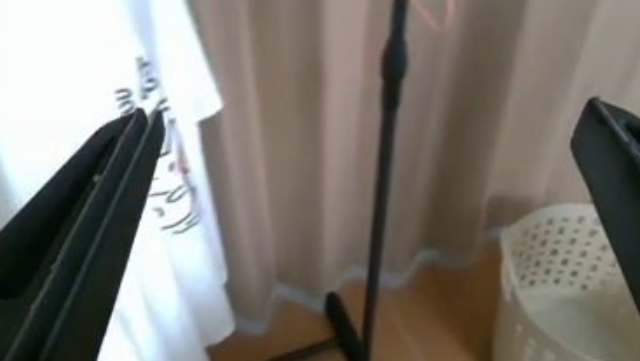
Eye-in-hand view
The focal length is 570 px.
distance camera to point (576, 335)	1.31 m
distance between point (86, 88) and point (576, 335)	1.23 m
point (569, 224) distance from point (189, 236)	0.83 m
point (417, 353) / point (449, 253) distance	0.28 m
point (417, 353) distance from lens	1.31 m
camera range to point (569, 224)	1.22 m
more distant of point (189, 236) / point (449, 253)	point (449, 253)
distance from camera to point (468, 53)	1.05 m
